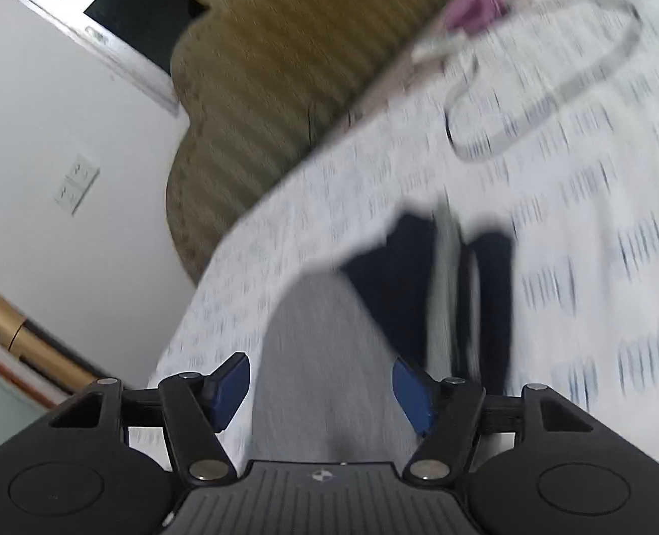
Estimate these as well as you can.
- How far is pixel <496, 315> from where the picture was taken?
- Estimated at 18.7 centimeters.
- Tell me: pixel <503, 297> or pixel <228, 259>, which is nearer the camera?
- Going with pixel <503, 297>.
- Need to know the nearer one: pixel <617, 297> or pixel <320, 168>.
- Pixel <617, 297> is closest.
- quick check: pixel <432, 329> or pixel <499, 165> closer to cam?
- Pixel <432, 329> is closer.
